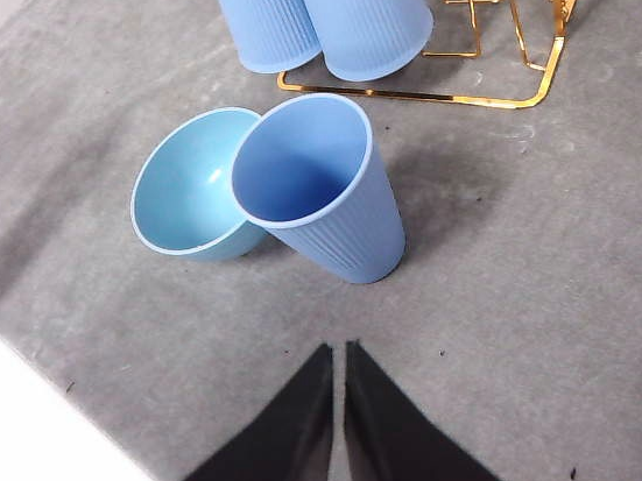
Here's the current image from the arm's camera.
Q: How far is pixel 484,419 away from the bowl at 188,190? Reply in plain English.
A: Close to 27.1 centimetres.
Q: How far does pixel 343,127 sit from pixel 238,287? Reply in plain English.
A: About 15.4 centimetres, straight-line.
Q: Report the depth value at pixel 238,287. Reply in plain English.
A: 38.5 centimetres from the camera.
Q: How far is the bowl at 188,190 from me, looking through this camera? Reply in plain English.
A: The depth is 41.6 centimetres.
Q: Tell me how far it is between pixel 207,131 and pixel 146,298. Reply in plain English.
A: About 14.0 centimetres apart.
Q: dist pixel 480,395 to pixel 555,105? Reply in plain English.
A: Roughly 19.6 centimetres.
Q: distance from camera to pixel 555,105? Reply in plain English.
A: Maybe 34.3 centimetres.
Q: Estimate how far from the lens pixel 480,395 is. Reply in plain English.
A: It's about 28.3 centimetres away.
